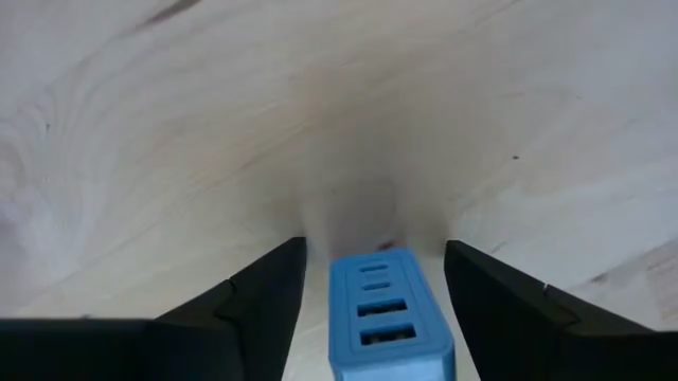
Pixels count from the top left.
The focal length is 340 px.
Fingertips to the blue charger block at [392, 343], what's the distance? 1.7 in.
